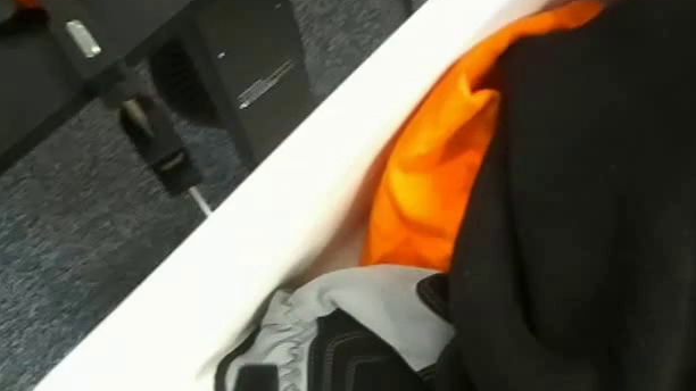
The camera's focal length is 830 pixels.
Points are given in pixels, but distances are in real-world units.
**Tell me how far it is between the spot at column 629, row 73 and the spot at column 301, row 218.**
The segment joining the spot at column 629, row 73 and the spot at column 301, row 218 has a length of 159 mm.

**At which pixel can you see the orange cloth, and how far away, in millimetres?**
column 436, row 148, 399 mm

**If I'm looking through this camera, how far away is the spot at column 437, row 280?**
The range from the camera to the spot at column 437, row 280 is 397 mm.

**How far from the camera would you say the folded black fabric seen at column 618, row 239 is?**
From the viewpoint of this photo, the folded black fabric seen at column 618, row 239 is 348 mm away.

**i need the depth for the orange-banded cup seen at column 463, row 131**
I can't tell, because I don't see any orange-banded cup.

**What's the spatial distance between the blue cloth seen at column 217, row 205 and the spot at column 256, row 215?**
I can't see the blue cloth here.

